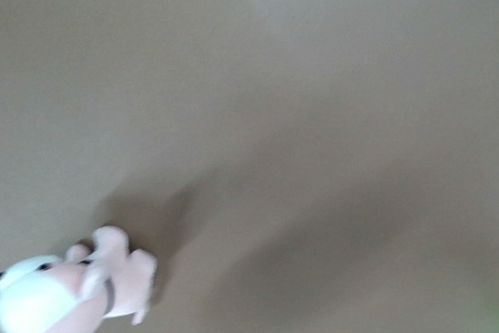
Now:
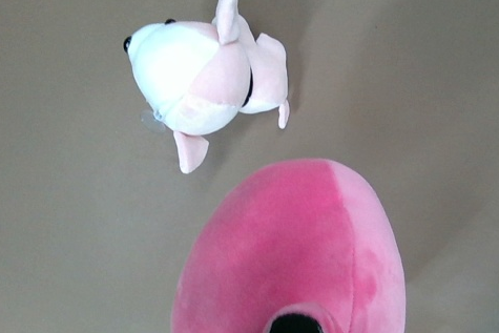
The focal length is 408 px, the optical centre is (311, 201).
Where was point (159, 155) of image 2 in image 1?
hidden
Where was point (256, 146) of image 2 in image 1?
[114, 322]
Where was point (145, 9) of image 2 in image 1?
[38, 203]
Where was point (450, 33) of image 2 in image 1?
[292, 281]
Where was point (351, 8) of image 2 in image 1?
[218, 247]
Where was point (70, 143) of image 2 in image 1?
out of view
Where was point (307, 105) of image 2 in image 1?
[166, 303]
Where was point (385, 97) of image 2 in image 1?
[233, 311]
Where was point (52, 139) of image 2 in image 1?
out of view
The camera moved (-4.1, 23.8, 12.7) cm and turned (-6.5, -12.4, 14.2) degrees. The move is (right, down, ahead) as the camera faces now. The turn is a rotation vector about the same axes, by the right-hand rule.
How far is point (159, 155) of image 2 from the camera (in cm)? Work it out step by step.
In image 1: hidden, so can't triangulate
Depth: about 56.6 cm
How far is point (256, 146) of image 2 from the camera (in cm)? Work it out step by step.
In image 1: (114, 322)
Lens distortion: small
Corrected for the turn = (114, 322) rotated by (6.5, 12.4, -14.2) degrees = (243, 297)
Disparity in y = 297 - 146 = 151 px
Pixels from centre = 297 - 201 = 96 px
Depth = (focal length * move down - pixels from centre * move ahead) / disparity = (408 * 23.8 - 96 * 12.7) / 151 = (9710.4 - 1219.2) / 151 = 8491.2 / 151 = 56.2 cm
